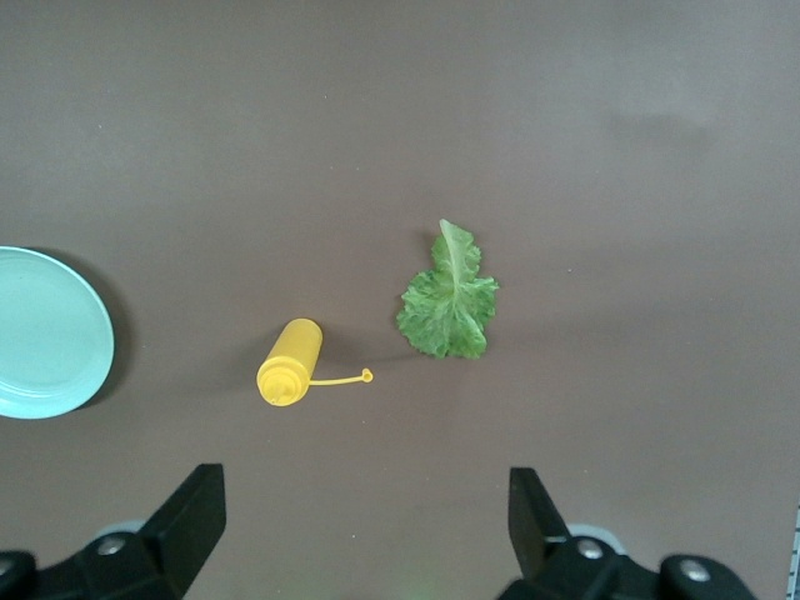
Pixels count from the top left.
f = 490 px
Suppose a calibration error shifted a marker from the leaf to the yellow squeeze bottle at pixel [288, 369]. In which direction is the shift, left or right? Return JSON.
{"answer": "left"}

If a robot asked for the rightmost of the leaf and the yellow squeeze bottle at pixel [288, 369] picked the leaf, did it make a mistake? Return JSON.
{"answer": "no"}

